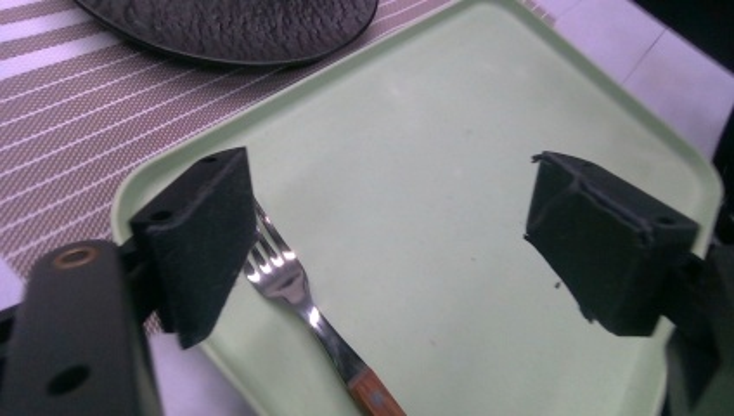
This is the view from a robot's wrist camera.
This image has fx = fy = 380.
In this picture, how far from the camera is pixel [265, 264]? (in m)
0.183m from the camera.
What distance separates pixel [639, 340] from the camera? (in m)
Its depth is about 0.228m.
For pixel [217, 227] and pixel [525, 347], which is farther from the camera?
pixel [525, 347]
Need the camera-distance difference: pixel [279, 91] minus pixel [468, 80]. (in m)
-0.056m.
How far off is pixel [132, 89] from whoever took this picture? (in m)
Around 0.207m.
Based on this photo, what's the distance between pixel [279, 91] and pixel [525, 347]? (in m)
0.208m or so.
